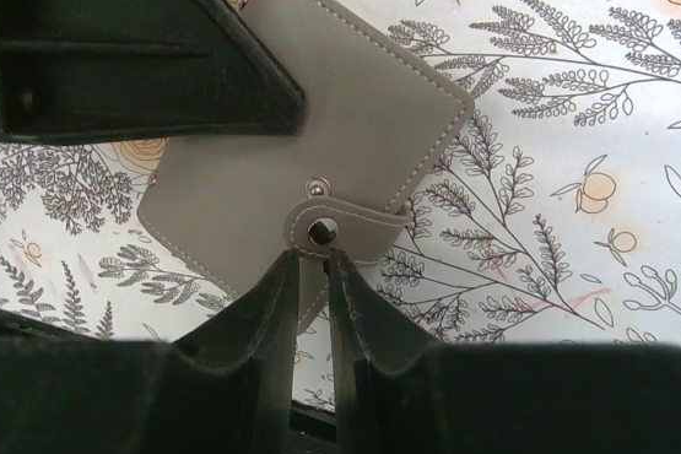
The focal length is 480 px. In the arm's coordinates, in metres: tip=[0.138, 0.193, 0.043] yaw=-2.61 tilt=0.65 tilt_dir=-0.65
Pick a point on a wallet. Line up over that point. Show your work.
Wallet: at (231, 200)
Where the gripper would land: (323, 248)
Error right in the picture ~ -0.035 m
Error up in the picture ~ 0.012 m
Picture right, in the arm's axes = (cos(yaw), sin(yaw)) = (cos(-2.61), sin(-2.61)) = (-0.862, -0.507)
Picture up, in the arm's axes = (-sin(yaw), cos(yaw)) = (0.507, -0.862)
Move = error right * picture right + error up * picture up = -0.035 * (-0.862, -0.507) + 0.012 * (0.507, -0.862) = (0.036, 0.007) m
New position = tip + move = (0.138, 0.193) + (0.036, 0.007) = (0.174, 0.200) m
Distance to move = sqrt(0.036**2 + 0.007**2) = 0.037 m
Lined up to begin with (within 0.02 m)? 0.037 >= 0.02, so no
